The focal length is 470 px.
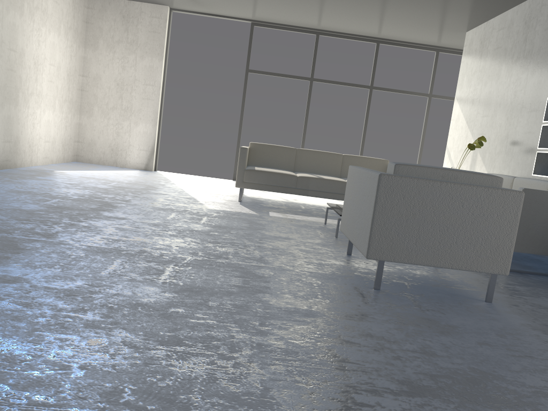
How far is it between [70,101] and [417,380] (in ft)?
22.2

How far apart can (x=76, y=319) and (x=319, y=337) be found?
2.77 feet

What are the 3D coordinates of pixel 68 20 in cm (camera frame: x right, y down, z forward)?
(-282, -253, 650)

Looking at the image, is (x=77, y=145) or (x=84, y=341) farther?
(x=77, y=145)

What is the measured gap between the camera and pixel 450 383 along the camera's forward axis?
4.89 ft

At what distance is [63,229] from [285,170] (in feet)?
9.71

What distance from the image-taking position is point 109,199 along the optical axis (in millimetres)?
4172

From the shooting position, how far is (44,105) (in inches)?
241

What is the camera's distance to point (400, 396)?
53.8 inches

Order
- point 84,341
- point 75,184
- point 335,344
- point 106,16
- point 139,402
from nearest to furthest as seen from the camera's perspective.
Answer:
point 139,402, point 84,341, point 335,344, point 75,184, point 106,16

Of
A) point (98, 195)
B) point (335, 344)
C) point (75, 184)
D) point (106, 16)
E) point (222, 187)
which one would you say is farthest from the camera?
point (106, 16)

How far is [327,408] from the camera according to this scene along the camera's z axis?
125 cm

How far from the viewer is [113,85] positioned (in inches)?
285

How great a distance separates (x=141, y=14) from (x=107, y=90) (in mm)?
1256

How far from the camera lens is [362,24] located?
22.1 feet

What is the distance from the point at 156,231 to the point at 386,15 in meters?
4.64

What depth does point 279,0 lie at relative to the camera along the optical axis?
6.14m

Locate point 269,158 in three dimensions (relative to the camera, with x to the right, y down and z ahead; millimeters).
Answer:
(-55, -562, 5691)

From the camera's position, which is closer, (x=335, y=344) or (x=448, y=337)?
(x=335, y=344)

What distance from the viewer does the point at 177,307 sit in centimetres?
183

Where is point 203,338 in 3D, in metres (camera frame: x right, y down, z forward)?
(-0.24, 0.44, 1.58)

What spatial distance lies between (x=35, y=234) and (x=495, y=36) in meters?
5.40

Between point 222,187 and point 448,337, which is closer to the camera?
point 448,337
